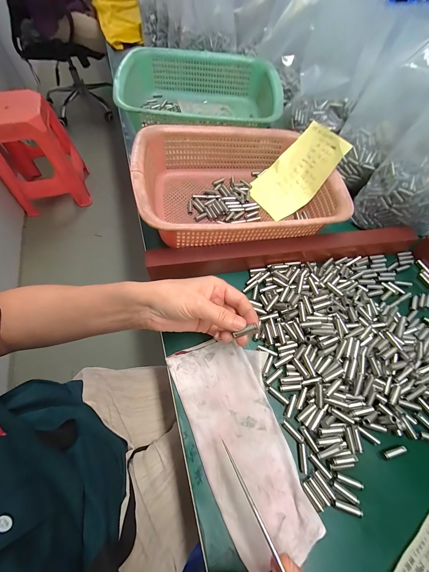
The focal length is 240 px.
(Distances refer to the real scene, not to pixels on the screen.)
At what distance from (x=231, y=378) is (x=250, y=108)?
0.578 meters

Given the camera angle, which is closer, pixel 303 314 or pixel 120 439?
pixel 303 314

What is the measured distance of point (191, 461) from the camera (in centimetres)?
23.1

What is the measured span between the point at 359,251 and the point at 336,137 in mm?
177

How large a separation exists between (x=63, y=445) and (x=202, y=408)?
179 mm

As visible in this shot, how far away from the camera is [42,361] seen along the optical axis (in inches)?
17.51

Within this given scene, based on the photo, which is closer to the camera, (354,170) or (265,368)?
(265,368)

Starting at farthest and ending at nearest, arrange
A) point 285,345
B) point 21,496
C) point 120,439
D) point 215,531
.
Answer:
1. point 120,439
2. point 285,345
3. point 215,531
4. point 21,496

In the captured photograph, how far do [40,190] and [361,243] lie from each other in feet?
4.988

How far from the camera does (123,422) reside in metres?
0.384

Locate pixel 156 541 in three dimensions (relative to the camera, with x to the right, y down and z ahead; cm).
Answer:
(-7.5, 33.4, 30.8)

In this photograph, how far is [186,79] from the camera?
516 mm

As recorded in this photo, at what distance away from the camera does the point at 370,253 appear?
36.6 cm

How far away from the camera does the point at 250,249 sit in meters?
0.323

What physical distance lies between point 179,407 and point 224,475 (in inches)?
2.90

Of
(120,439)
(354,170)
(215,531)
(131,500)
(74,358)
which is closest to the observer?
(215,531)

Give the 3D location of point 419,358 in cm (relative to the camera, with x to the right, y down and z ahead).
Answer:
(24.3, 8.6, 27.9)

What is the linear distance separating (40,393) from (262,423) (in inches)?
12.99

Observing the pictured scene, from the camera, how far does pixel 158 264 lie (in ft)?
0.973

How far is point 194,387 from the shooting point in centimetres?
26.2

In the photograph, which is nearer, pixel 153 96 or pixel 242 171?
pixel 242 171

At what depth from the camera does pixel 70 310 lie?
25.8 centimetres

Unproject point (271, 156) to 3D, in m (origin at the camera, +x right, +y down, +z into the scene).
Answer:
(0.105, -0.238, 0.434)
